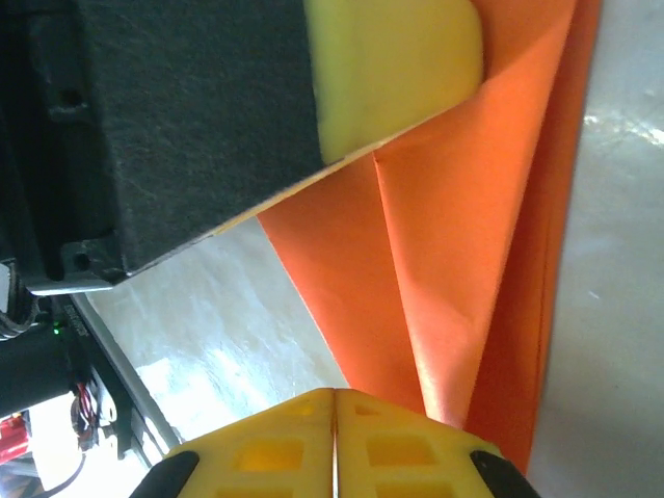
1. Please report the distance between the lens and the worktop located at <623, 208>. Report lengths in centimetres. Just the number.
6.7
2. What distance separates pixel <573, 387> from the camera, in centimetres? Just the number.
7.8
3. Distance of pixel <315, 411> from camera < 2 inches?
No.
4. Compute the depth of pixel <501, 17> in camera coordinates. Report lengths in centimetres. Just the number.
7.2
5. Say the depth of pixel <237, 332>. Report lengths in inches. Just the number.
6.4
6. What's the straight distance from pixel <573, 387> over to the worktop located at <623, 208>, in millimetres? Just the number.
35
